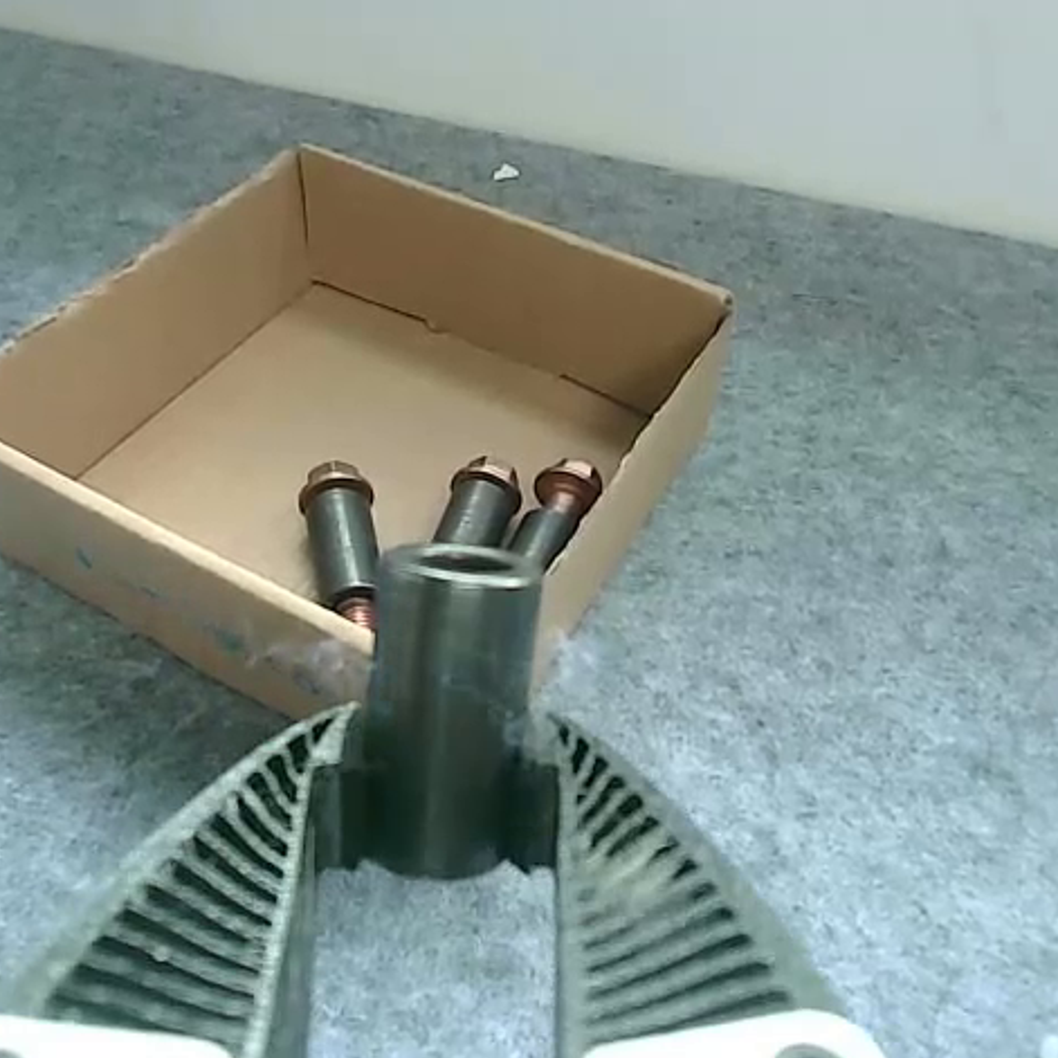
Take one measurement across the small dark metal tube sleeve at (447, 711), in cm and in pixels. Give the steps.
True span ≈ 1.8 cm
Opposite edges: (366, 703), (527, 720)
Span in the image = √((527 − 366)² + (720 − 703)²) = 162 px
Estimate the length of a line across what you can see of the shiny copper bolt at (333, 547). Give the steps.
True span ≈ 1.7 cm
Opposite edges: (311, 550), (376, 542)
Span in the image = √((376 − 311)² + (550 − 542)²) = 65 px
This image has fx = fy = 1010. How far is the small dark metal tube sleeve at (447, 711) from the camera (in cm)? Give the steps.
Depth = focal length × true span ÷ span in the image = 1010 × 1.8 ÷ 162 = 11.2 cm
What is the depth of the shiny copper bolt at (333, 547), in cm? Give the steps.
Depth = focal length × true span ÷ span in the image = 1010 × 1.7 ÷ 65 = 26.4 cm
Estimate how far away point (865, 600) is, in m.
0.277
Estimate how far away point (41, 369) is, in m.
0.270
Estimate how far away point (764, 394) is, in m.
0.333
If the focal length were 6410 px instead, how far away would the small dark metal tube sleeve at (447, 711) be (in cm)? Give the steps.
Depth = focal length × true span ÷ span in the image = 6410 × 1.8 ÷ 162 = 71.2 cm
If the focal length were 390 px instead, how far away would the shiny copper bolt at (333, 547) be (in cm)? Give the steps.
Depth = focal length × true span ÷ span in the image = 390 × 1.7 ÷ 65 = 10.2 cm
